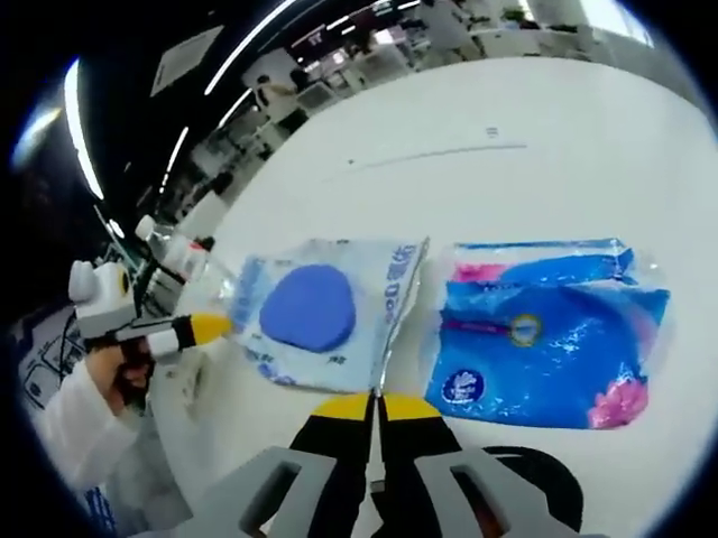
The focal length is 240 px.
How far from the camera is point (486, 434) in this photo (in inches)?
3.64

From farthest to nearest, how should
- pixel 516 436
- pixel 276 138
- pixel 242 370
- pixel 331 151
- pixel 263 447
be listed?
pixel 276 138, pixel 331 151, pixel 242 370, pixel 263 447, pixel 516 436

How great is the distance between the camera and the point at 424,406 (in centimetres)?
8.9

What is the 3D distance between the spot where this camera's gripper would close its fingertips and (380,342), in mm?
23

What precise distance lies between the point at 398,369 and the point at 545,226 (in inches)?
5.50

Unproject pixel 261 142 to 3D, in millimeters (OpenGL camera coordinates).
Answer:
(-1978, 2498, -3444)

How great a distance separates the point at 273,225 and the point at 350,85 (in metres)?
3.46

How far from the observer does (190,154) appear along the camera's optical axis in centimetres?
322.1

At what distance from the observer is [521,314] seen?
9.7cm

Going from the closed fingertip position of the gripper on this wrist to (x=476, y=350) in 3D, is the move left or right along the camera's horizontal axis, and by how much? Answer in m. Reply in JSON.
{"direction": "right", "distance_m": 0.043}

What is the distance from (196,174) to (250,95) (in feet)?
6.25

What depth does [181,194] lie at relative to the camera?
3420 millimetres

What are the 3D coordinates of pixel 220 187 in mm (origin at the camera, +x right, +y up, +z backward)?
(-3105, 1915, -3903)

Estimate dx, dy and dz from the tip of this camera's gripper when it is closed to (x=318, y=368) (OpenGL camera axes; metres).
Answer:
(-0.049, -0.007, -0.029)

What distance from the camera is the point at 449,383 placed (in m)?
0.11

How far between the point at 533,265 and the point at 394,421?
118mm

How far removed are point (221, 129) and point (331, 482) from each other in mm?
5329

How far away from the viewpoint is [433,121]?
0.925ft

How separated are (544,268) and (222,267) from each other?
391 mm

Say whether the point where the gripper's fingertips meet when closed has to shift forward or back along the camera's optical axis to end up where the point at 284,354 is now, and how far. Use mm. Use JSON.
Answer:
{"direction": "forward", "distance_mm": 53}

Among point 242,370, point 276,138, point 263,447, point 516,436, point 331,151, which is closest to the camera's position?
point 516,436

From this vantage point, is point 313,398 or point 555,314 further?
point 313,398

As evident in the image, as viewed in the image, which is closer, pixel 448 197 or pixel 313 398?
pixel 313 398

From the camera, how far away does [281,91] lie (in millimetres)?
2088

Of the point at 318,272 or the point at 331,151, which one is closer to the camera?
the point at 318,272

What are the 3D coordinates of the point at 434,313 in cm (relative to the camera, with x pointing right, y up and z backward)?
(4.0, -2.1, -14.4)

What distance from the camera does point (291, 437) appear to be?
14.3 centimetres
